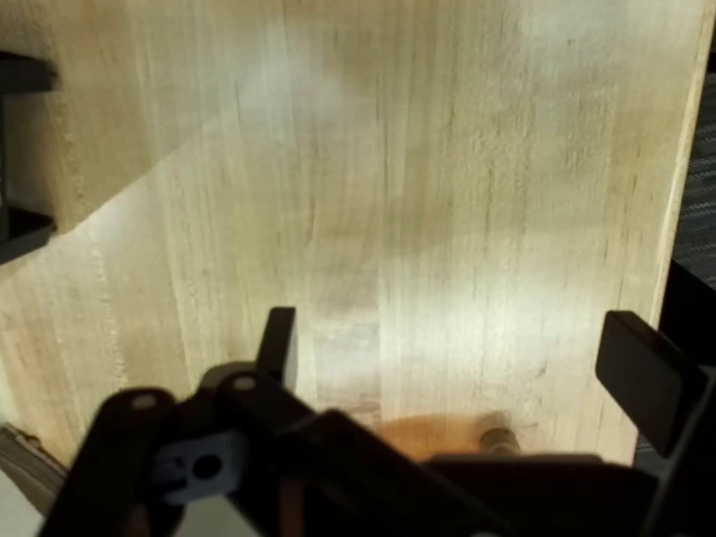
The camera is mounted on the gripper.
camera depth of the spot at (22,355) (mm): 224
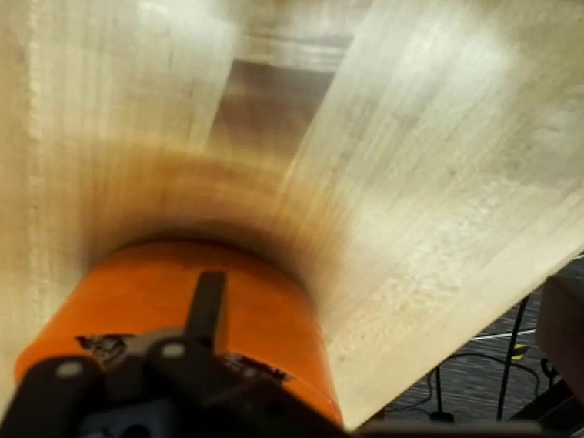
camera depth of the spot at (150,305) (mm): 174
